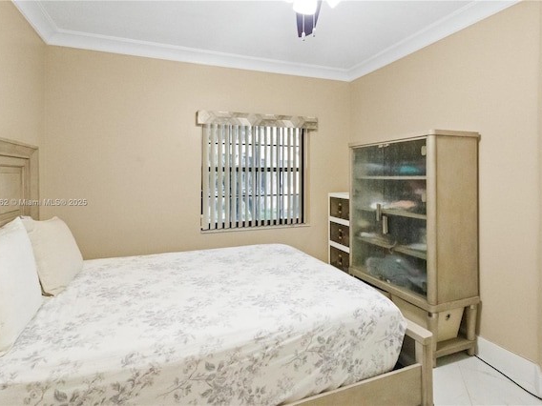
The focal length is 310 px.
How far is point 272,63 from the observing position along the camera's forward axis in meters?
3.37

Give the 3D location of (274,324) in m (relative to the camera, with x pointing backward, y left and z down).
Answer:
(-1.40, -0.02, 0.55)

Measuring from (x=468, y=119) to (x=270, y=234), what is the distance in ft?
6.99

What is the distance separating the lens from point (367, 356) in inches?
59.3

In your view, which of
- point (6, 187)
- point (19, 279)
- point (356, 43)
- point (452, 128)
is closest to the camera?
point (19, 279)

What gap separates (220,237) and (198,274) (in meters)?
1.21

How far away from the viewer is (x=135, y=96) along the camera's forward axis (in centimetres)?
296

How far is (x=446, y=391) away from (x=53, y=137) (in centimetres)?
361

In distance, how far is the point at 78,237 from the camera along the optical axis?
2.86m

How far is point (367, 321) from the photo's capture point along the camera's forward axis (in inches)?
59.9

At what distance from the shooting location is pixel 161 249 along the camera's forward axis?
3094 mm

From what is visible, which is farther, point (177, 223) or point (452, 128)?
point (177, 223)

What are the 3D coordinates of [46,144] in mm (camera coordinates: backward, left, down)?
(-2736, 1991, -520)

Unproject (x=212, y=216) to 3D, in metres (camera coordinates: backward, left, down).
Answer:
(-3.26, 0.62, 0.15)

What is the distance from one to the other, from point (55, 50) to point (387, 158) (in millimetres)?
3060

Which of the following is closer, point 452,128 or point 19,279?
point 19,279

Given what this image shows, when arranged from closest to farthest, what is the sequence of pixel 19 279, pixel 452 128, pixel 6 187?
pixel 19 279 < pixel 6 187 < pixel 452 128

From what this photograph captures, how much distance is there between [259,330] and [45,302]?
1143 mm

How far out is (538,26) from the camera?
195 cm

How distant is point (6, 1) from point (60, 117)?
95 centimetres

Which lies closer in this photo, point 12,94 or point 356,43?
point 12,94

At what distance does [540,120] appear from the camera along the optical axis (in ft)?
6.33

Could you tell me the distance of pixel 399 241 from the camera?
2.58m
